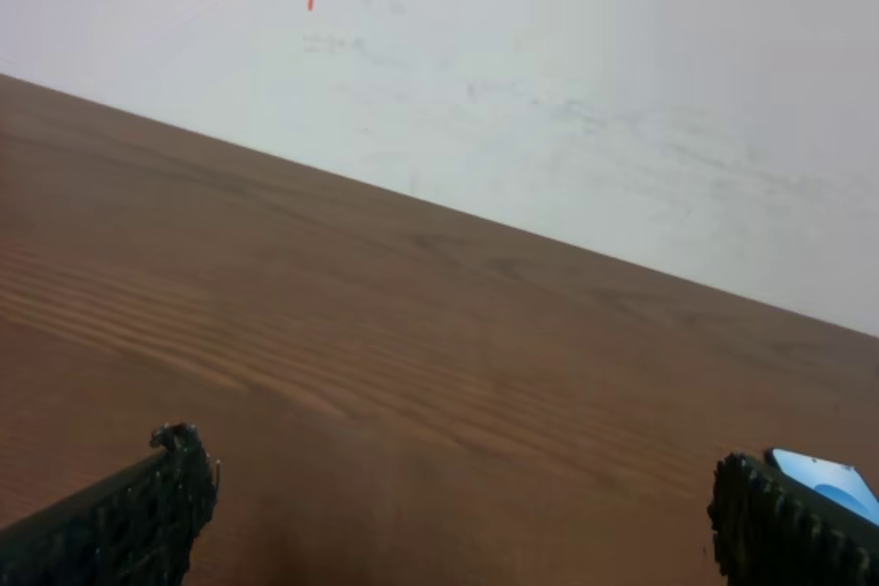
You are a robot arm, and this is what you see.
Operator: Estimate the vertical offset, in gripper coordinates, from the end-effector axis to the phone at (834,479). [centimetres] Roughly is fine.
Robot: 22 cm down.
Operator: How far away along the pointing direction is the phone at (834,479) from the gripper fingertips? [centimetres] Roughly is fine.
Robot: 21 cm.
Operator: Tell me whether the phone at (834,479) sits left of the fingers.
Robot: No.
